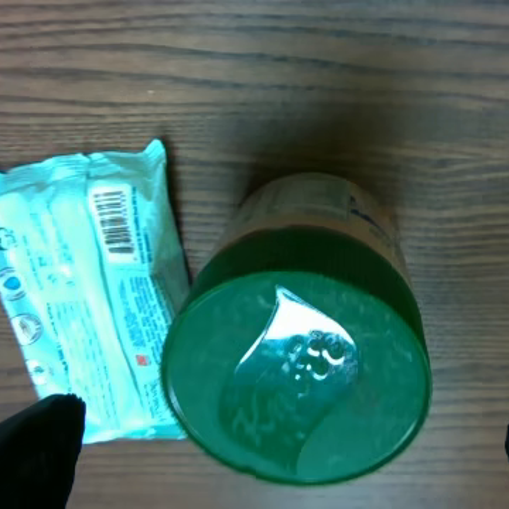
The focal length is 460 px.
Prompt: Shift the hand to face the small barcode: how much over and up or down in m? Positive means right and down.
Response: [-0.069, -0.017]

Prompt: Teleop check — nudging the hand 0.12 m forward, would it still be short of the small barcode? Yes or no?
Response: No.

